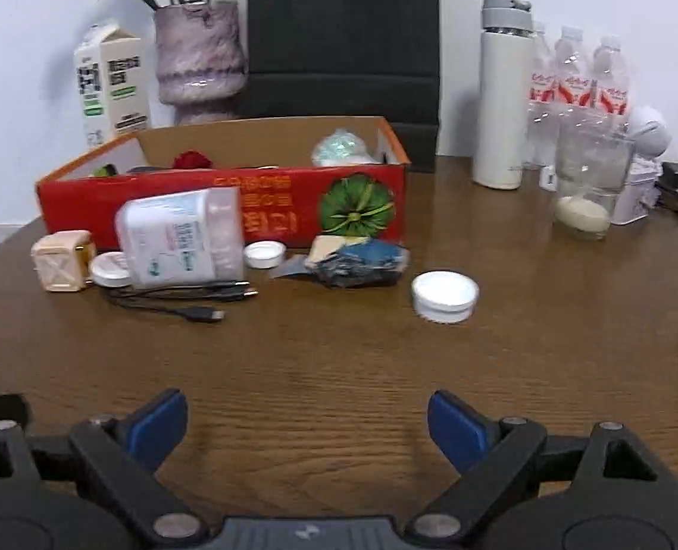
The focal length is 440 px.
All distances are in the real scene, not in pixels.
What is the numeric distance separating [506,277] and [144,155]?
1.509ft

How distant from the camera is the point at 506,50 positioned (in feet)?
1.379

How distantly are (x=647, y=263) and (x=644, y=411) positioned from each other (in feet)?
0.706

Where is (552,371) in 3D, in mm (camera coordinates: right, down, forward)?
(120, 53, 224)

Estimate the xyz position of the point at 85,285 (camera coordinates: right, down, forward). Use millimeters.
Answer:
(-194, 7, 301)

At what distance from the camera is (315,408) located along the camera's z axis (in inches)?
8.06

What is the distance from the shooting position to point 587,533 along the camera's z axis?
0.049 m

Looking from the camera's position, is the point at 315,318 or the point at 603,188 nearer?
the point at 315,318

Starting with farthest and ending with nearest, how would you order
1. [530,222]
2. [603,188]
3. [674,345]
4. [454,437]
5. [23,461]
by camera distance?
[530,222]
[603,188]
[674,345]
[454,437]
[23,461]

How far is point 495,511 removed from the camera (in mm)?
62

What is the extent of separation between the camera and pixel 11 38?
24.52 inches

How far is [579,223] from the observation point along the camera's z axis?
380mm

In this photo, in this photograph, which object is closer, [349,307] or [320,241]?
[349,307]

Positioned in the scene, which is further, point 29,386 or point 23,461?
point 29,386

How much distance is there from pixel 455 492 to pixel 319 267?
0.231m

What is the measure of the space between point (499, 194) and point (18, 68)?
0.913 m

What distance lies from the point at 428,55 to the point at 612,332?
38.2 cm

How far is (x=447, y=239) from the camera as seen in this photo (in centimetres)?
37.5

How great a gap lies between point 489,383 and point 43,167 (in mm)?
930

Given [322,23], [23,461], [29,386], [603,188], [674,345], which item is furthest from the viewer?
[322,23]

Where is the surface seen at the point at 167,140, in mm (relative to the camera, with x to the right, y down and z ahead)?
(-216, -175, 518)

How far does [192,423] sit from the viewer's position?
19.4 centimetres

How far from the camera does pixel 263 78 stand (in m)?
0.529
